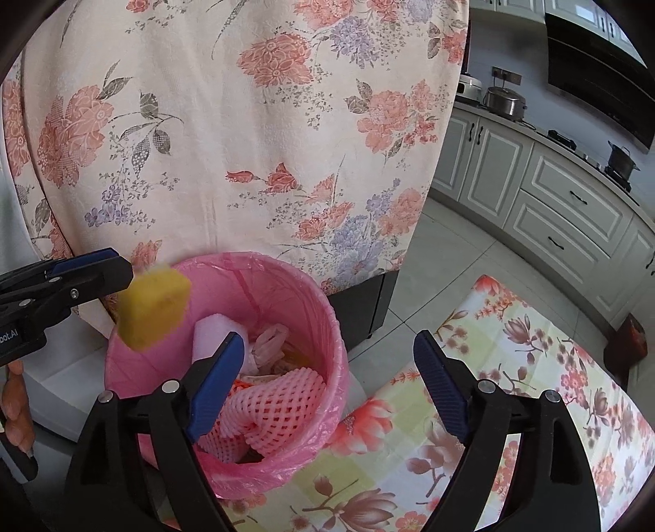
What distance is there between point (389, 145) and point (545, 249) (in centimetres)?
143.0

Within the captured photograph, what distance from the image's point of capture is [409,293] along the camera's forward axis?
3.710 ft

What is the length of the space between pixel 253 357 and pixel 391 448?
0.711 ft

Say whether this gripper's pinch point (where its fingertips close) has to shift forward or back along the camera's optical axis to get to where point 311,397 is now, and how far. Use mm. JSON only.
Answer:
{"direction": "forward", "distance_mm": 72}

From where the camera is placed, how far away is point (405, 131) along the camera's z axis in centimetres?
38.0

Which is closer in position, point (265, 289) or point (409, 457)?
point (409, 457)

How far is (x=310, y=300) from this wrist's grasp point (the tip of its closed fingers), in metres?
0.121

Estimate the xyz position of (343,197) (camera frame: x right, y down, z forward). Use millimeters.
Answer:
(23, -117, 393)

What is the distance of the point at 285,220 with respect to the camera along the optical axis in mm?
352

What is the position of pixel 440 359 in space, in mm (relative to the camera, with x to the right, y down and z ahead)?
(45, 36, 91)

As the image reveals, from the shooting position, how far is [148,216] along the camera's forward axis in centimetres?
23.0

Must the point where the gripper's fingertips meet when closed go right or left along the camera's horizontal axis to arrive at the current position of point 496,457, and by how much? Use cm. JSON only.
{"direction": "right", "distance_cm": 4.2}

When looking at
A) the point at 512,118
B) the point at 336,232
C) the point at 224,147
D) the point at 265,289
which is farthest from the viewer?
the point at 512,118

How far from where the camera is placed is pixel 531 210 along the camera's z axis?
112.0cm

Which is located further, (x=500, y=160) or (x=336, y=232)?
(x=500, y=160)

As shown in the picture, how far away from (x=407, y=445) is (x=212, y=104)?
15.73 inches

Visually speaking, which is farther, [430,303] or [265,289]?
[430,303]

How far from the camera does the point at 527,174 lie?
1052 millimetres

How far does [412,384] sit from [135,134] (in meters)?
0.392

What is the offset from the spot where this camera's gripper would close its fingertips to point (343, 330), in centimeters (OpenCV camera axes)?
(4.2, 14.5, 61.9)

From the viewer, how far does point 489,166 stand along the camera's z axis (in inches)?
48.90

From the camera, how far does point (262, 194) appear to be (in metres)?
0.313

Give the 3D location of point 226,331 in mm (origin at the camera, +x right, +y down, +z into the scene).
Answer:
(-131, 77, 297)

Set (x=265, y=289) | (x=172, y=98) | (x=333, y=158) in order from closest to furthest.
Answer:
(x=172, y=98), (x=265, y=289), (x=333, y=158)

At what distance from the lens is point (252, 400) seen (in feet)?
0.639

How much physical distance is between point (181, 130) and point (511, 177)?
1.623 meters

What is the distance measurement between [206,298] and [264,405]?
168 millimetres
